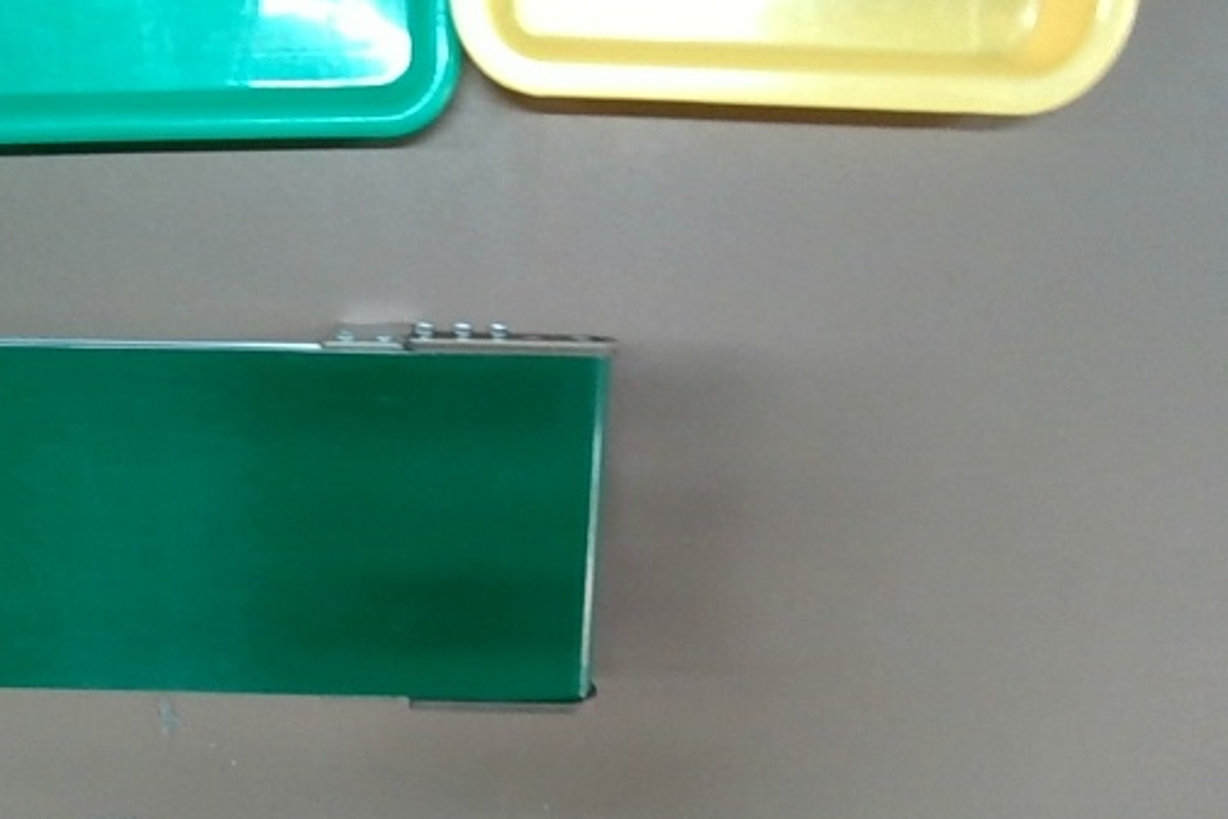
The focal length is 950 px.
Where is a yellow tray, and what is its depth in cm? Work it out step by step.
Pixel: (853, 15)
Opposite edges: (456, 17), (1131, 17)
Span in the image = 1131 − 456 = 675 px
Actual span ≈ 26.2 cm
Depth = focal length × actual span / span in the image = 950 × 26.2 / 675 = 36.9 cm
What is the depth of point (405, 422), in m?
0.373
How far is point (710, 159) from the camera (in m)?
0.406
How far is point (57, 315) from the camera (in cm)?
42.9
